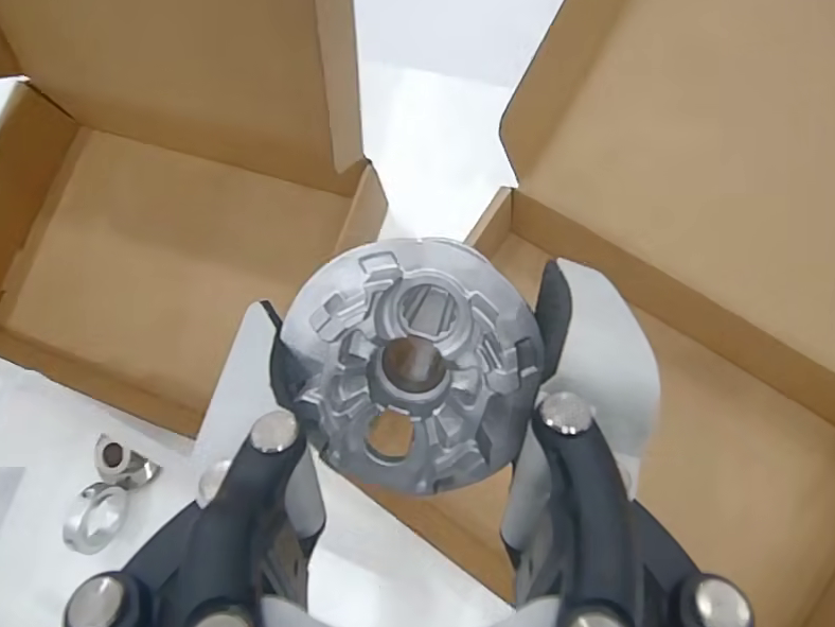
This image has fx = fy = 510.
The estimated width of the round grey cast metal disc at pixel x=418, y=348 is 55mm.
